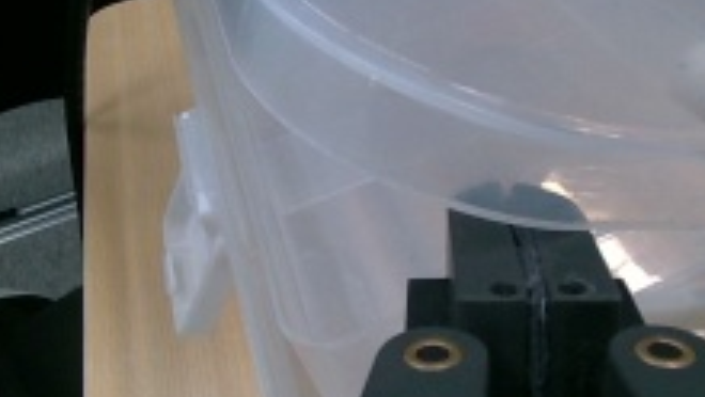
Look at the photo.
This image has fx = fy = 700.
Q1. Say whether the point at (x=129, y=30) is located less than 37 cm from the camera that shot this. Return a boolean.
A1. False

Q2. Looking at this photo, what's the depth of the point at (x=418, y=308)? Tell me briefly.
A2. 9.0 cm or so.

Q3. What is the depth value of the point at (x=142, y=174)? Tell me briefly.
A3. Approximately 42.5 cm.

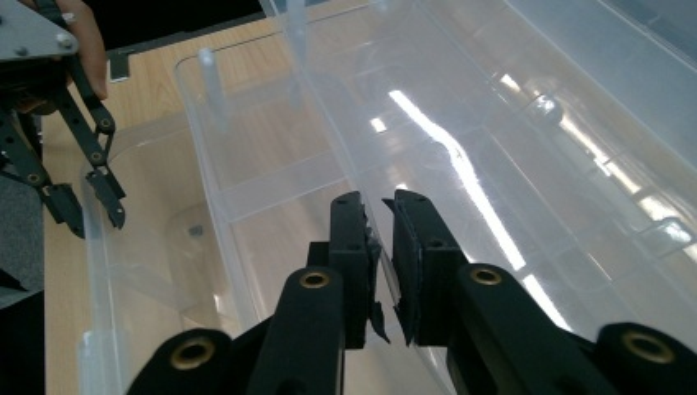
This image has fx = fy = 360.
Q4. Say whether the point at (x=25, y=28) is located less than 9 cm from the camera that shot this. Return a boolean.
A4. False

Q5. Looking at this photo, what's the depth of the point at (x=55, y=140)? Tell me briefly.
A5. 38.1 cm or so.

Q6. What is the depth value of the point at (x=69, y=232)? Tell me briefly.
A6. Approximately 32.3 cm.

